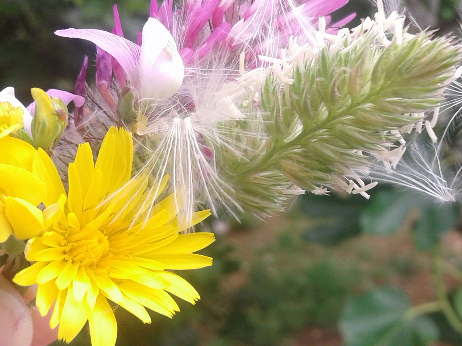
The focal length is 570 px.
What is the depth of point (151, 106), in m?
0.083
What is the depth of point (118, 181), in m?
0.081
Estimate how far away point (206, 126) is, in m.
0.083
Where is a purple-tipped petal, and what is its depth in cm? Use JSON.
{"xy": [110, 46], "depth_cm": 8.1}
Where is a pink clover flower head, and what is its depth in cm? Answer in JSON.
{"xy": [223, 23], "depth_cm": 8.6}
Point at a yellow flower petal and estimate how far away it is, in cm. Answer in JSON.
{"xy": [11, 185], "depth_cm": 7.2}
